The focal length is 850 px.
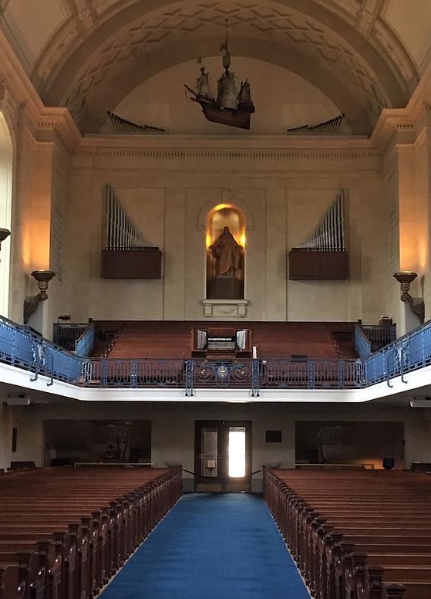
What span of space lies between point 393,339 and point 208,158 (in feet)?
25.0

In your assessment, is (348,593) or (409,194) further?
(409,194)

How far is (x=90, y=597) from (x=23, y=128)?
14.3 m

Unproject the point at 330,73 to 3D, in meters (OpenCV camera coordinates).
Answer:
(3.33, -6.53, 24.56)

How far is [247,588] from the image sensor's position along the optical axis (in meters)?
8.56

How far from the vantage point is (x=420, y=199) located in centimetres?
2051

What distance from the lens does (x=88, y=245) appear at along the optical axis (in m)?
24.2

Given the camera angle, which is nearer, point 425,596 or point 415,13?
point 425,596

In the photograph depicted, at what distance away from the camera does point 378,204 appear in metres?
24.2

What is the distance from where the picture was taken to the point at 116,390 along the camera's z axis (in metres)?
18.5

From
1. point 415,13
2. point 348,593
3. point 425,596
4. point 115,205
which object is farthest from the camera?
point 115,205

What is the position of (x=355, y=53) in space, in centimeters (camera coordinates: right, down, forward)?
(360, -634, 2189)

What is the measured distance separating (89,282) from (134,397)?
6.48 meters

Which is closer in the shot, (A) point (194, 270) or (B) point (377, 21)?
(B) point (377, 21)

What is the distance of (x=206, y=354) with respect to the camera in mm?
20719

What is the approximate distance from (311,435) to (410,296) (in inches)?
282

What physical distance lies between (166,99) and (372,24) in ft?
22.9

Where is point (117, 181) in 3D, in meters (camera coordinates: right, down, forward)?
(-2.84, -3.41, 24.64)

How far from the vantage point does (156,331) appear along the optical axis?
23.4 meters

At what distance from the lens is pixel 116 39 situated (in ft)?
73.6

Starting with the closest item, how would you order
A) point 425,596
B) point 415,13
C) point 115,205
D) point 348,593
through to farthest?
1. point 425,596
2. point 348,593
3. point 415,13
4. point 115,205

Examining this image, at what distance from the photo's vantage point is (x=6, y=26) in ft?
58.3

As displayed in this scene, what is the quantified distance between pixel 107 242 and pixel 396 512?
643 inches
